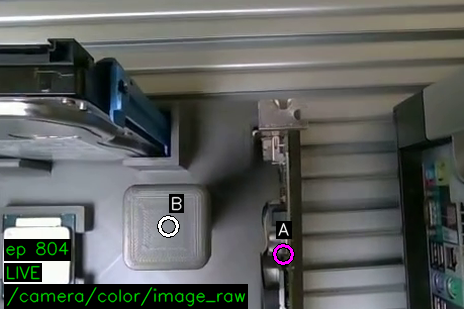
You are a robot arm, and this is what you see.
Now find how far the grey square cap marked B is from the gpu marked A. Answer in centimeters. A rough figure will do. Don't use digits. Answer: Eight centimetres
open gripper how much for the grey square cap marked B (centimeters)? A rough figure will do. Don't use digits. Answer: Three centimetres
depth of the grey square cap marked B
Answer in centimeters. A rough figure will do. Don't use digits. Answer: Thirteen centimetres
